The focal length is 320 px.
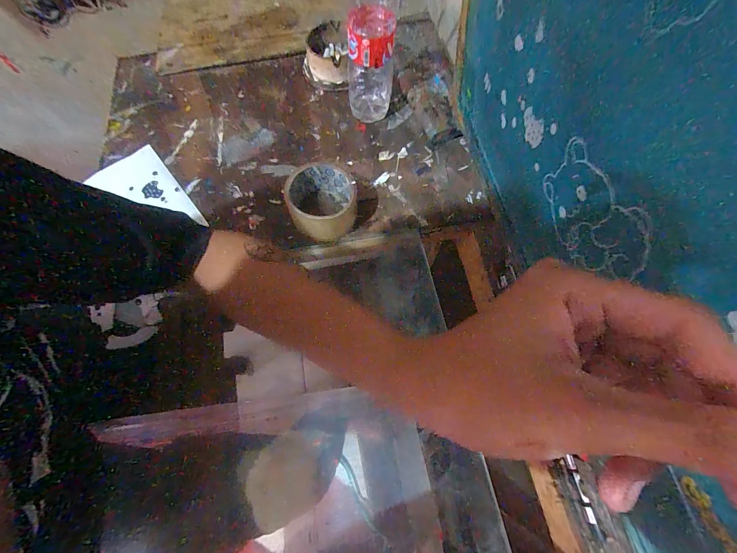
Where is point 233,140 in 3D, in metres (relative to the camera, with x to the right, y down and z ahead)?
(-0.201, -0.205, 0.471)

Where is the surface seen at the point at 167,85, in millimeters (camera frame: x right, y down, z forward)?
(-337, -321, 529)

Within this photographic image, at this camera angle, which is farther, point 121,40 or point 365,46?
point 121,40

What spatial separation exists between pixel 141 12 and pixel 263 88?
41.5 centimetres

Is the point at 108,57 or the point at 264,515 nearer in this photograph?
the point at 264,515

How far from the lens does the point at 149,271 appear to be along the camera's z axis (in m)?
0.316

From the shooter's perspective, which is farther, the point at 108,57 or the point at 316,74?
the point at 108,57

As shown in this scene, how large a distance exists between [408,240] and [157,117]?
44.2cm

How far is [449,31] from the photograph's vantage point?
2.062 feet

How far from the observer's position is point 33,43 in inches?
27.00

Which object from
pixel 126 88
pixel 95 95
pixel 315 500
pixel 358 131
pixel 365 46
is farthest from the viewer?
pixel 95 95

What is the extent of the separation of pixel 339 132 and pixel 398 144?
0.294 ft

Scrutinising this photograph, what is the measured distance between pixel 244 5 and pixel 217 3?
4.6 centimetres

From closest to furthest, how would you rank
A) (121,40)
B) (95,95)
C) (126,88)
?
(126,88) → (121,40) → (95,95)

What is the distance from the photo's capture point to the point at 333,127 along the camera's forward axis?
47.6 centimetres

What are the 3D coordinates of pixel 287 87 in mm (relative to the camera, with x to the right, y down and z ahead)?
(-131, -311, 515)

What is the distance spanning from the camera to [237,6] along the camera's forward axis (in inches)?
22.89

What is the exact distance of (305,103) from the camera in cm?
50.4

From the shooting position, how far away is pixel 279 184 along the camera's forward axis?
0.439 metres

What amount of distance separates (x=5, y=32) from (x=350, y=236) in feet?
3.002

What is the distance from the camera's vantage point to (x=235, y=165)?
45.4 cm

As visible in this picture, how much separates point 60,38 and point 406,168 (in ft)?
2.746

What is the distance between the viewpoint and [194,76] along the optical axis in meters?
0.530
